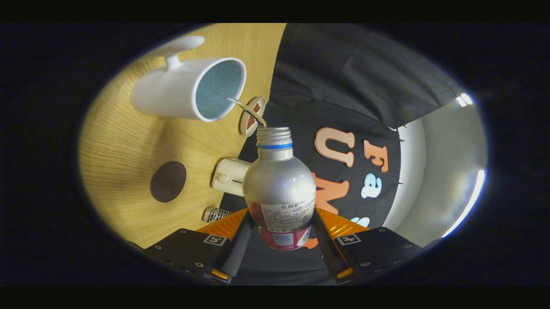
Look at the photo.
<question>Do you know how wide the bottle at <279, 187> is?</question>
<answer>5.8 cm.</answer>
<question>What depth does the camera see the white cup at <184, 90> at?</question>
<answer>5.6 cm.</answer>
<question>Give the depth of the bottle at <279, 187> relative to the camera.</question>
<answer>9.7 cm.</answer>
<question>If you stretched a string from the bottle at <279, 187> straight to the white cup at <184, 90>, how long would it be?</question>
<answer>9.5 cm.</answer>
